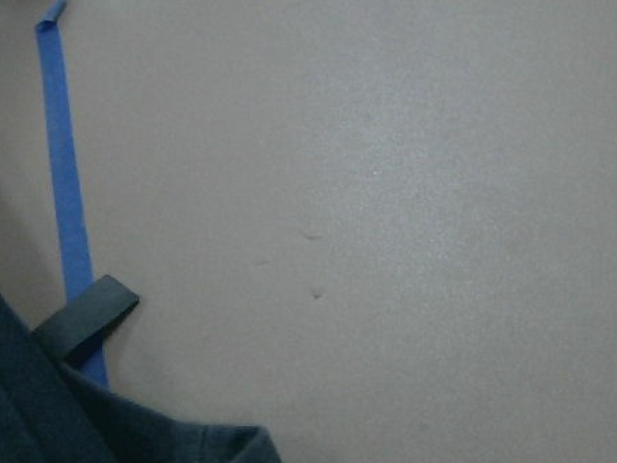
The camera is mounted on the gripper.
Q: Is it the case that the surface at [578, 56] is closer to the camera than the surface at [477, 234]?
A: no
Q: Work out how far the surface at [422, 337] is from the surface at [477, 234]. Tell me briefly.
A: ~4.0 centimetres
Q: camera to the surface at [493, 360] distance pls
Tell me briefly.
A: The depth is 18.4 centimetres.
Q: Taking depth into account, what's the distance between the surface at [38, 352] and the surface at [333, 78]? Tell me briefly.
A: About 14.4 centimetres, straight-line.
